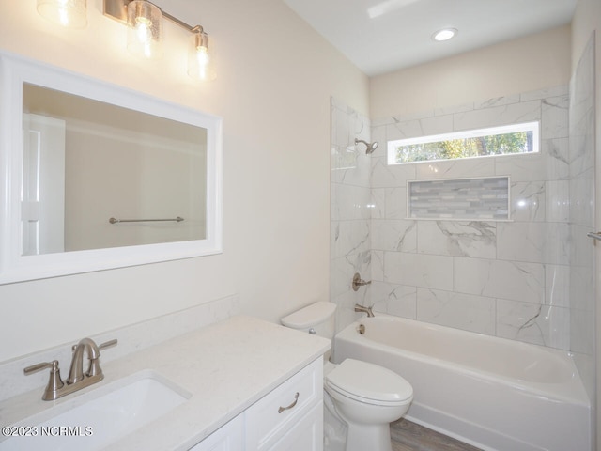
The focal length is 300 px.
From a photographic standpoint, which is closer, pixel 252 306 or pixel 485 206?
pixel 252 306

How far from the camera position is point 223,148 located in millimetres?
1494

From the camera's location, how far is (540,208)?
2.25 meters

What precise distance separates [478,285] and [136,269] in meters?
2.50

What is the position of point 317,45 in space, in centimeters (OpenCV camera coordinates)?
(13, -133, 224)

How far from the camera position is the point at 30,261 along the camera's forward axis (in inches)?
36.1

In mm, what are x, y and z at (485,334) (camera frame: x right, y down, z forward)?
(1504, 880, 2459)

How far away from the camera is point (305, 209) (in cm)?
211

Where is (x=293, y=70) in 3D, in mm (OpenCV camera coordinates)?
(-46, -1015, 1992)

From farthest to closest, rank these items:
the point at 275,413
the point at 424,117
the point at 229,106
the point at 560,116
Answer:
the point at 424,117 → the point at 560,116 → the point at 229,106 → the point at 275,413

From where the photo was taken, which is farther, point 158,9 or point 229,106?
point 229,106

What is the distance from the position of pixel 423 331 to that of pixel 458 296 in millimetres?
425

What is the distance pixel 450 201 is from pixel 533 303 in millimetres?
981

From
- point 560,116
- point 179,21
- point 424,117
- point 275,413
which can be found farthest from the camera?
point 424,117

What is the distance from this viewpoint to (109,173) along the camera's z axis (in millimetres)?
1165

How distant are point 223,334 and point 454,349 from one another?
206 centimetres

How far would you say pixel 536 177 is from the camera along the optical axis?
89.0 inches

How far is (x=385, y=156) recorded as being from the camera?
2932 millimetres

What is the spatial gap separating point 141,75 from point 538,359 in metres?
2.94

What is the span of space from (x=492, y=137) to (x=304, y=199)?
1.66m

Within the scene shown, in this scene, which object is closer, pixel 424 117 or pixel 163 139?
pixel 163 139

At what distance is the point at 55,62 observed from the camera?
3.15ft

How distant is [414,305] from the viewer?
110 inches
